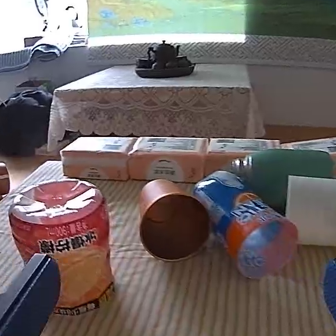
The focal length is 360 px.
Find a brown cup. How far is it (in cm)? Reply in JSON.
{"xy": [173, 217], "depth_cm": 35.8}
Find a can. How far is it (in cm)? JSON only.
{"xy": [247, 220], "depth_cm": 31.7}
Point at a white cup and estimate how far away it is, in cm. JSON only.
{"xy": [330, 210], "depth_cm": 33.9}
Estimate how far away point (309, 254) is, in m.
0.36
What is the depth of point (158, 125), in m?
1.23
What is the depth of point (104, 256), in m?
0.29
